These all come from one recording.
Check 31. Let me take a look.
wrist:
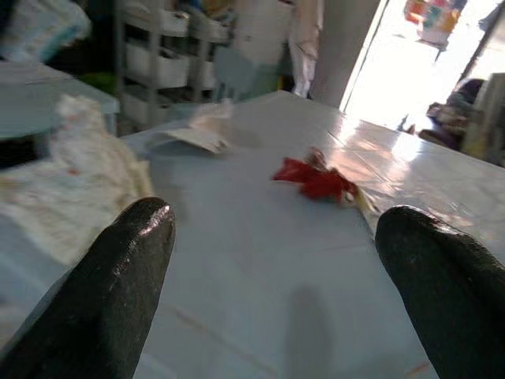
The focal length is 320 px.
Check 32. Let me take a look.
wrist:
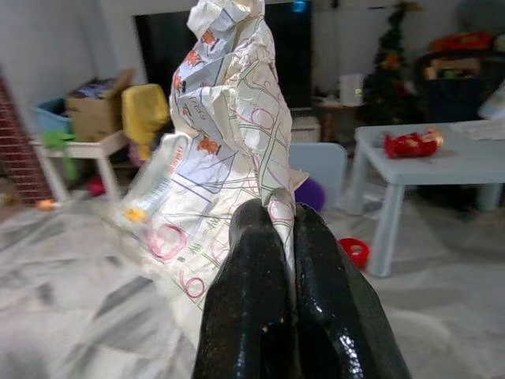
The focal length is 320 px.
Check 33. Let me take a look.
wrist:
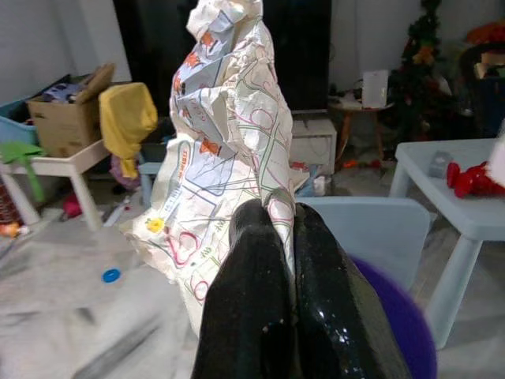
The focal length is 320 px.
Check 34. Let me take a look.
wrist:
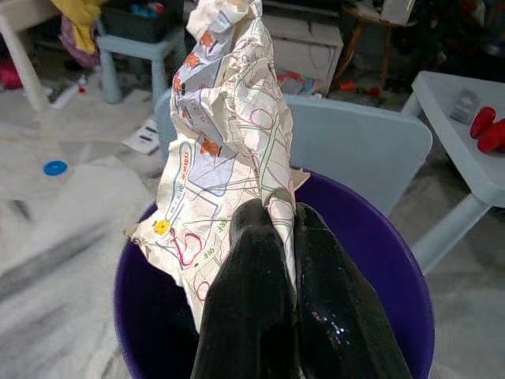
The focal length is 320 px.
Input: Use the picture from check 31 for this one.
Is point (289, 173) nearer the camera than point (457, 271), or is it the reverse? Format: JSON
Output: {"result": "point (457, 271)"}
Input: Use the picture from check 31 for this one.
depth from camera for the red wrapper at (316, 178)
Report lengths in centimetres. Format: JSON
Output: {"result_cm": 34.8}
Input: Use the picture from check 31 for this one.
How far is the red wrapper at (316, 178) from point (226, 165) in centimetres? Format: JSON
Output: {"result_cm": 10.4}
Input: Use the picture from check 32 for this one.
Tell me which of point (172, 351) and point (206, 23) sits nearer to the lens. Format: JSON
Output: {"result": "point (206, 23)"}
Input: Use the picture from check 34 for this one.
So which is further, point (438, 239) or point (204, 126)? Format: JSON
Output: {"result": "point (438, 239)"}
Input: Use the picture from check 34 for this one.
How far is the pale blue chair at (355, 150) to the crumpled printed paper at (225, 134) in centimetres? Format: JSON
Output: {"result_cm": 33.4}
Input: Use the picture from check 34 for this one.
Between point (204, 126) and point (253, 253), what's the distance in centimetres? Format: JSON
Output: {"result_cm": 10.0}
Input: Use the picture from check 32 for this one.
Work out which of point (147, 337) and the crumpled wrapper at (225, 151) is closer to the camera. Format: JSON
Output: {"result": "crumpled wrapper at (225, 151)"}
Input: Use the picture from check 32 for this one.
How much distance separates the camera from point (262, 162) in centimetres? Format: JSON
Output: {"result_cm": 9.0}
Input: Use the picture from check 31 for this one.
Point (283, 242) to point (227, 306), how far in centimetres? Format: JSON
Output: {"result_cm": 8.6}
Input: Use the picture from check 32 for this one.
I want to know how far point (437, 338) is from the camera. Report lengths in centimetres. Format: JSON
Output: {"result_cm": 99.1}
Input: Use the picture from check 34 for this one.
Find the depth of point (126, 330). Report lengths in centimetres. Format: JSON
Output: {"result_cm": 26.7}
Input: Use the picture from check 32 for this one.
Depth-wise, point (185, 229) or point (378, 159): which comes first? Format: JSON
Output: {"result": "point (185, 229)"}
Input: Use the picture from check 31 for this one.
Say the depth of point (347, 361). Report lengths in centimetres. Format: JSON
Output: {"result_cm": 19.1}
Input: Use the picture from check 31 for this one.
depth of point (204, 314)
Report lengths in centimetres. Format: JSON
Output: {"result_cm": 19.6}
